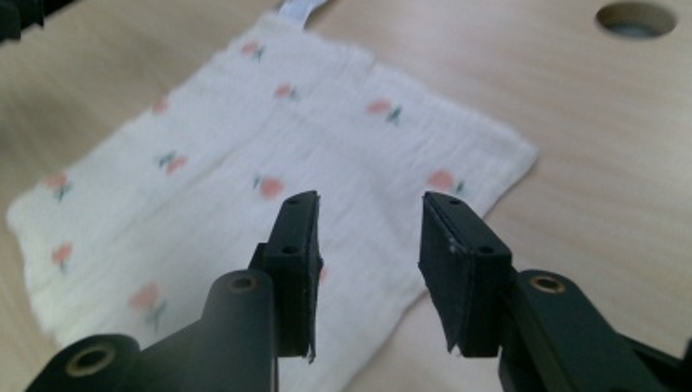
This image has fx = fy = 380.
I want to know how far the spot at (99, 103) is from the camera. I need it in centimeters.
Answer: Depth: 33.6 cm.
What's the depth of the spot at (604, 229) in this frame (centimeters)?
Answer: Depth: 19.5 cm.
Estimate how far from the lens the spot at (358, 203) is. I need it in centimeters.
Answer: The spot at (358, 203) sits about 22.8 cm away.
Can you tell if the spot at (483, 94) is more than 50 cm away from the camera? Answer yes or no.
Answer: No.
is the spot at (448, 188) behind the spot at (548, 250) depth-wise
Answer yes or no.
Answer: Yes.
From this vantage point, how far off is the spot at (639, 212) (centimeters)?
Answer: Estimated at 19.7 cm.
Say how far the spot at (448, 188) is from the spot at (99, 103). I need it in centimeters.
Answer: Straight line: 31.6 cm.
